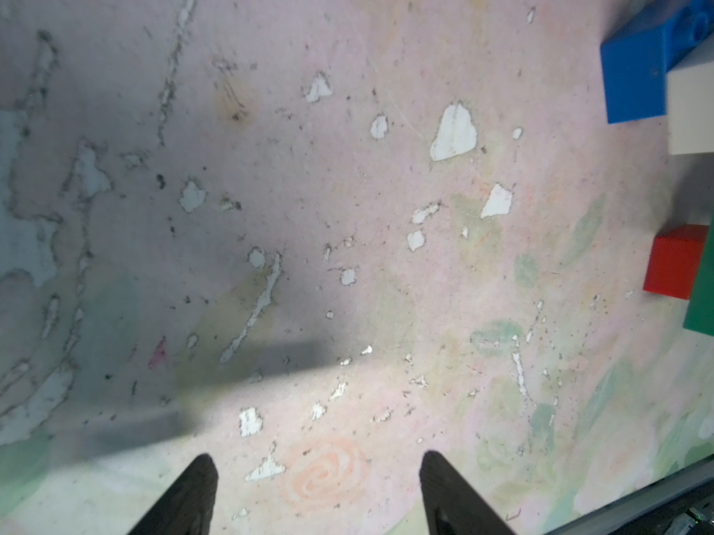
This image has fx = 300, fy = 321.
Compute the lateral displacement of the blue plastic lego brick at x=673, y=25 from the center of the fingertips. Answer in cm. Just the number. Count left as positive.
-12.4
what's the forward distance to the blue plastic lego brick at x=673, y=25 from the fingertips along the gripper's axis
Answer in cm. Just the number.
7.0
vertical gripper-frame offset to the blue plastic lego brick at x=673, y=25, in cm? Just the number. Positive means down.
-11.7
